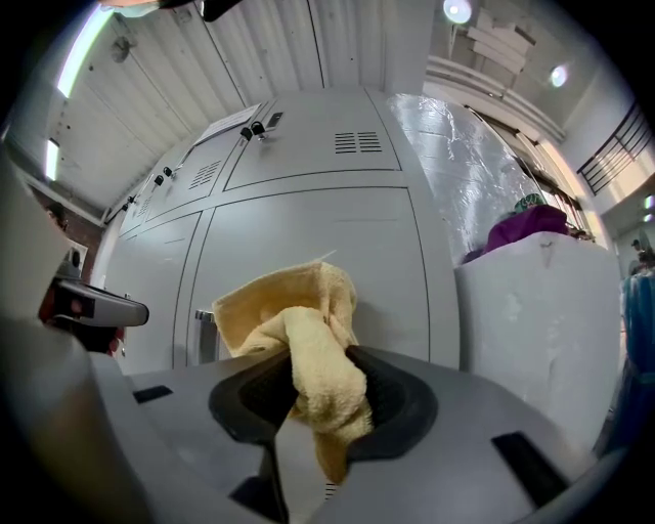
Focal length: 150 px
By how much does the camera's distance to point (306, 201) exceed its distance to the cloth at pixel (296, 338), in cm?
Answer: roughly 8.6 centimetres
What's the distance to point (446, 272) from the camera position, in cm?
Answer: roughly 12.6 centimetres
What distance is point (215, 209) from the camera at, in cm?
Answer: roughly 19.1 centimetres
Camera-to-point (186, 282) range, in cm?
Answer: roughly 16.0 centimetres
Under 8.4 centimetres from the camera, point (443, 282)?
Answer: nope
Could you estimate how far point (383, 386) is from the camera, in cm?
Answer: roughly 6.3 centimetres
